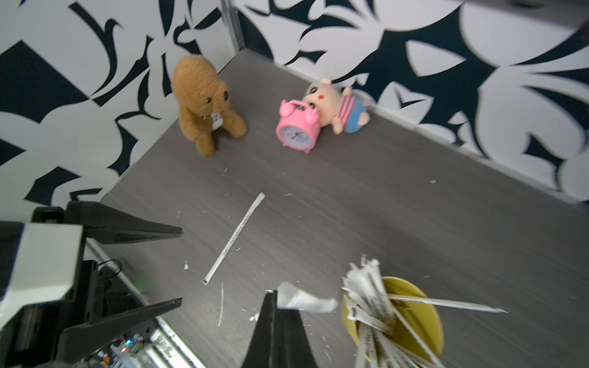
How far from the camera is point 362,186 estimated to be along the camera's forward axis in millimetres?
513

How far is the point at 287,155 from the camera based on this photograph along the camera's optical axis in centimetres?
56.5

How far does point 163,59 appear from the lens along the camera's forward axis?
57.5cm

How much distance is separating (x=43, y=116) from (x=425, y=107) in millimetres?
879

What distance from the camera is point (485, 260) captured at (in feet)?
1.415

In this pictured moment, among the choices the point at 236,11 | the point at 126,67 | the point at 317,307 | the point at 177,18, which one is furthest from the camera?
the point at 236,11

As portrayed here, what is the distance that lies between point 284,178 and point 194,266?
293 mm

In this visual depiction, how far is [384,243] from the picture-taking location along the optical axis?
0.462 metres

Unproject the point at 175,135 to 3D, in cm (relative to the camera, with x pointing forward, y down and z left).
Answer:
(62.8, -14.3, 33.0)

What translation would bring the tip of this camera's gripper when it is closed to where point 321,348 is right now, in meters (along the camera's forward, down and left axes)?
(-0.033, -0.005, -0.011)

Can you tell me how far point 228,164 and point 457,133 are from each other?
594mm

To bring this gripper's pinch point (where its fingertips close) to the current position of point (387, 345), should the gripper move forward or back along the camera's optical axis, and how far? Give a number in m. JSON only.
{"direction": "forward", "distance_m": 0.195}

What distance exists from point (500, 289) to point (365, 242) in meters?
0.264

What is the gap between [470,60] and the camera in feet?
1.326

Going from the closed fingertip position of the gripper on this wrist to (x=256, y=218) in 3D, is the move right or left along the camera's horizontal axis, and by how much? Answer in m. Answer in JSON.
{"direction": "left", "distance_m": 0.067}

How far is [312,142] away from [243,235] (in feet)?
0.887

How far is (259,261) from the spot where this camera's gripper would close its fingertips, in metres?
0.399

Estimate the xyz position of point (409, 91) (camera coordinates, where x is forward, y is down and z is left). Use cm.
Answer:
(51.7, -22.0, -31.6)

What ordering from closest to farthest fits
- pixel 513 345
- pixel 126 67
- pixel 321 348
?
pixel 321 348 → pixel 513 345 → pixel 126 67

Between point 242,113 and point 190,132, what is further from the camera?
point 242,113

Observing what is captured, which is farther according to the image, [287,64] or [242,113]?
[287,64]

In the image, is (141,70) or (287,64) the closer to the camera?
(141,70)

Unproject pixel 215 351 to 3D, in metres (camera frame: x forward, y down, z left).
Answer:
(0.421, 0.317, 0.138)

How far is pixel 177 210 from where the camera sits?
540mm

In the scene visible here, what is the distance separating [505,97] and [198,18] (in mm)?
771

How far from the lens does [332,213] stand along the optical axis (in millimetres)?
496

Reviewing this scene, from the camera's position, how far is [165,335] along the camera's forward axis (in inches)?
17.29
